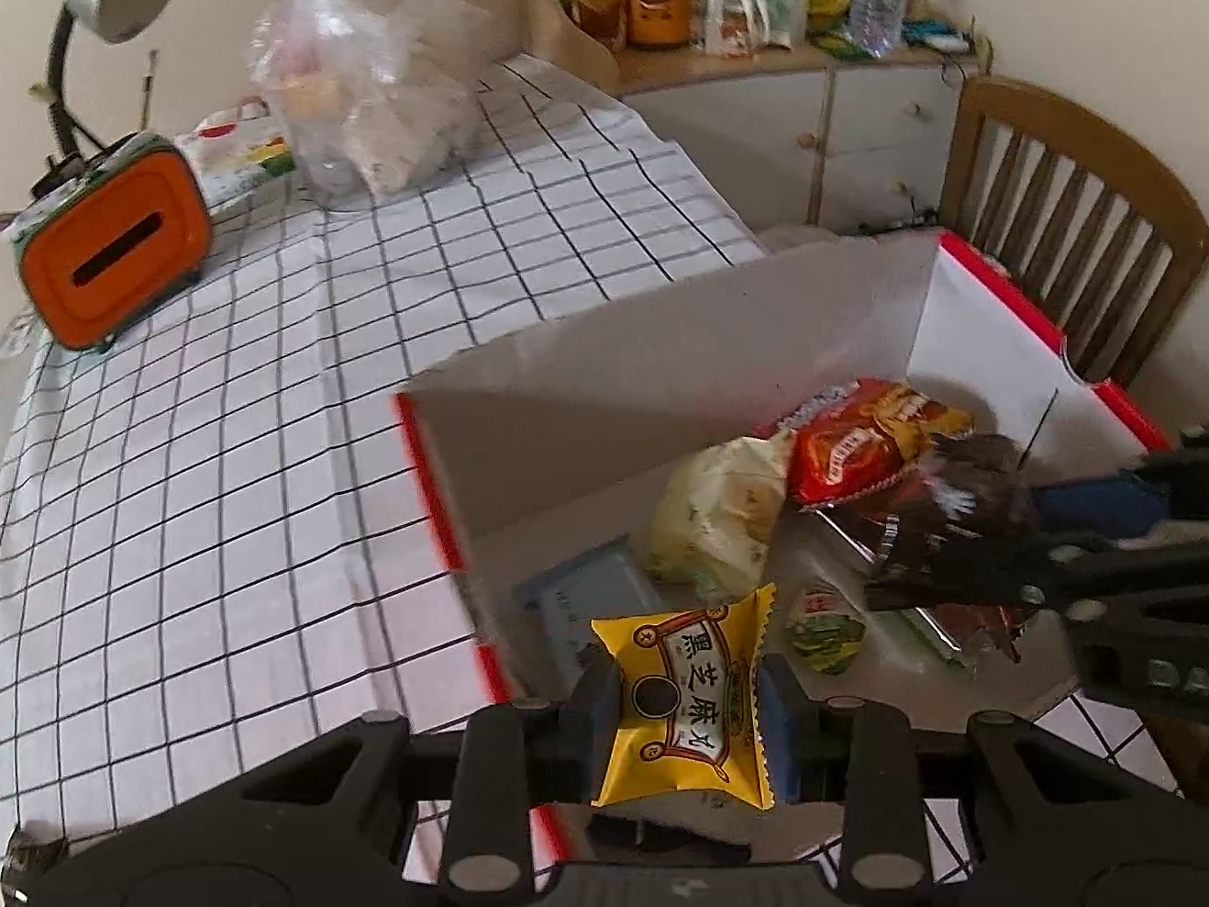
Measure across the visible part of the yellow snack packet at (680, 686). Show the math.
Real size ≈ 4.1 cm
Edge pixels: (680, 612), (681, 792)
Apparent size = √((681 − 680)² + (792 − 612)²) = 180 px
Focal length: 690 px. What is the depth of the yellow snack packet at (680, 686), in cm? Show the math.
Depth = focal length × real size / apparent size = 690 × 4.1 / 180 = 15.7 cm
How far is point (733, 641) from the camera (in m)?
0.154
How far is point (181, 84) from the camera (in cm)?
62.7
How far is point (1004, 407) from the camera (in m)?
0.336
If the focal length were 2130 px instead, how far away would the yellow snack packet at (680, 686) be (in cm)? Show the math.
Depth = focal length × real size / apparent size = 2130 × 4.1 / 180 = 48.5 cm
